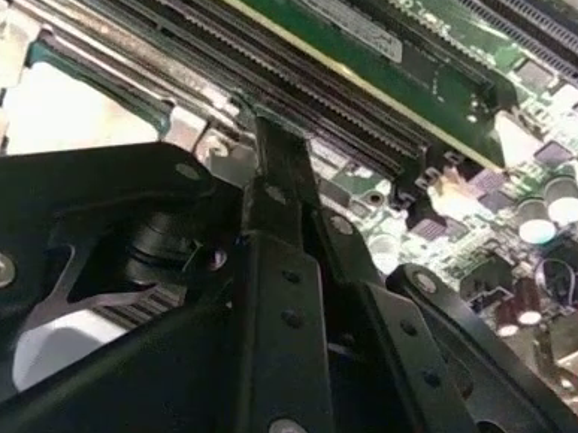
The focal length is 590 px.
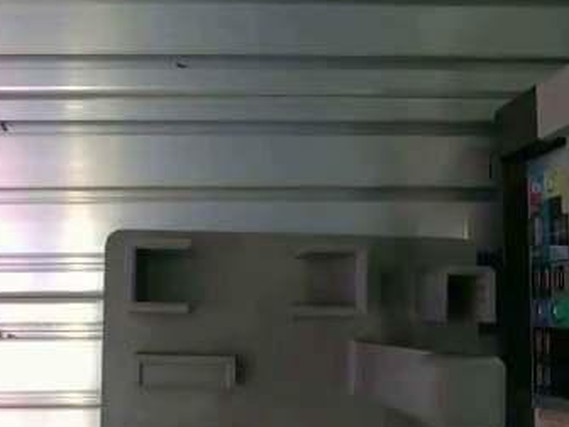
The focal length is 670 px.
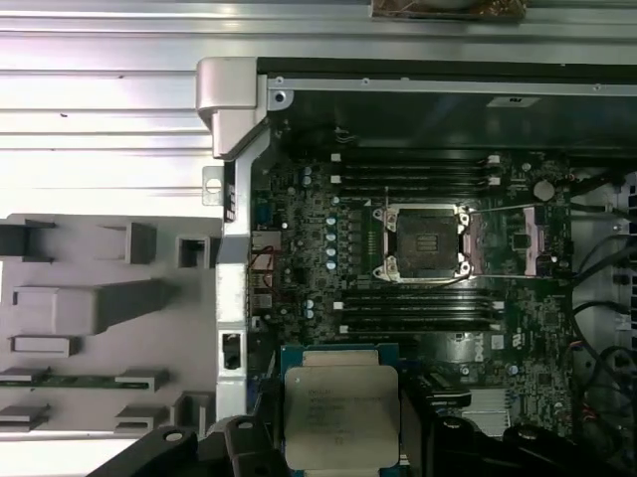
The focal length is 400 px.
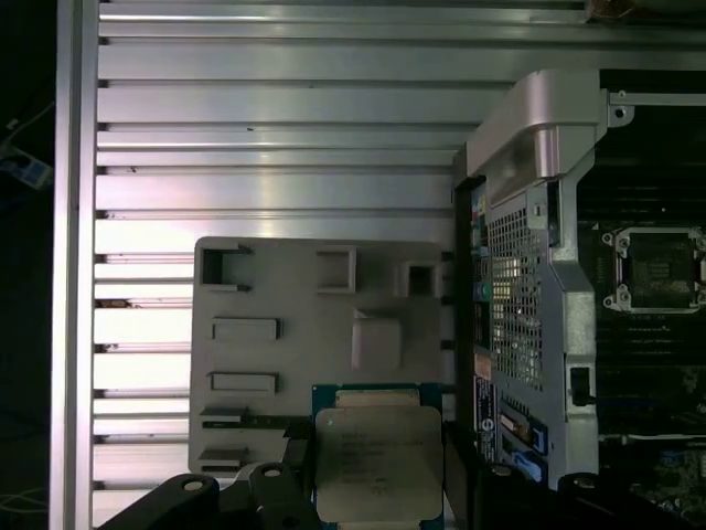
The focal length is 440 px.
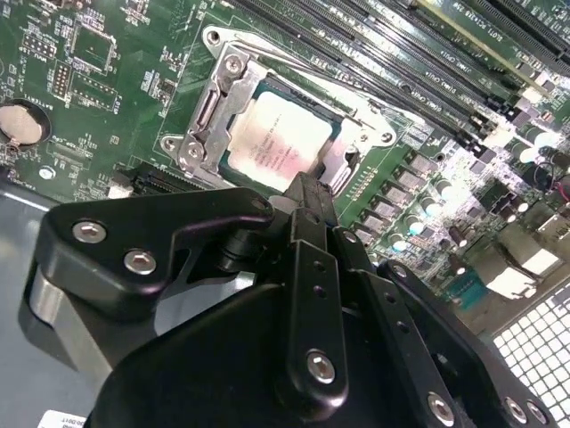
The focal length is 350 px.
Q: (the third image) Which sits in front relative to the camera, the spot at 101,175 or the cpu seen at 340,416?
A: cpu seen at 340,416
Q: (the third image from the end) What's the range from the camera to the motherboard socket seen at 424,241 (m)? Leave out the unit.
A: 0.375
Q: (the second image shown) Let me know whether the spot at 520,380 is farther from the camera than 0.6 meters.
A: No.
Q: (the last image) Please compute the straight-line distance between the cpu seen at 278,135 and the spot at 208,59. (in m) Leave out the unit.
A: 0.047
